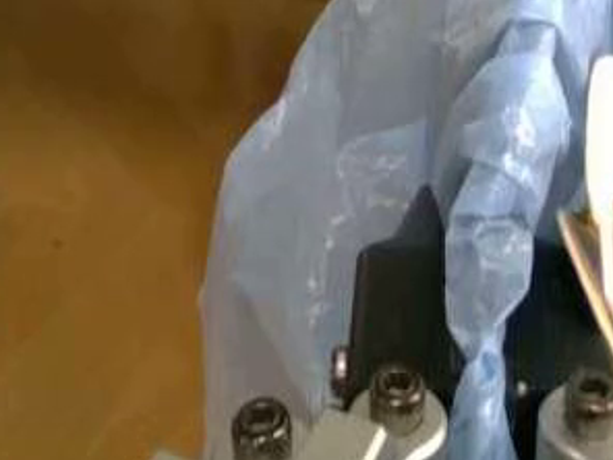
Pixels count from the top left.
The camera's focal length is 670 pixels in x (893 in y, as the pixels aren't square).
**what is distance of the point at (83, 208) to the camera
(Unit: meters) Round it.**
1.01 m

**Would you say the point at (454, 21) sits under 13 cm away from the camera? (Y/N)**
Y

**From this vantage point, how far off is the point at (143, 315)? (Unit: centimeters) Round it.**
97 cm

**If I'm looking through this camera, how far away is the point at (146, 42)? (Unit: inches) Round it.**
46 in

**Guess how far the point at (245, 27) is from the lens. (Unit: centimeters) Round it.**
125 cm

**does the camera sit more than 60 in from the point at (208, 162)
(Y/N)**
N

